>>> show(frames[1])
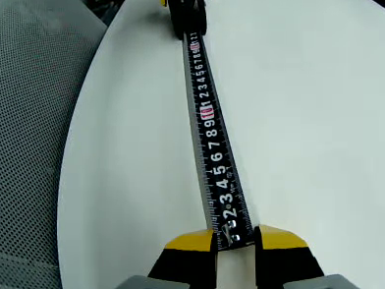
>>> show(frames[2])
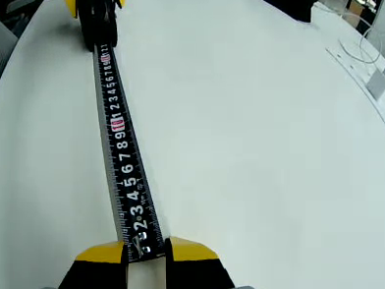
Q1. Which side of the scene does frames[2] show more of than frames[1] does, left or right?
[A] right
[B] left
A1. [A]

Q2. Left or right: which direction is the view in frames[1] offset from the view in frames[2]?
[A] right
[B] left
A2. [B]

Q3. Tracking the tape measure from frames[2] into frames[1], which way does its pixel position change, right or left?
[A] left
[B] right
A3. [B]

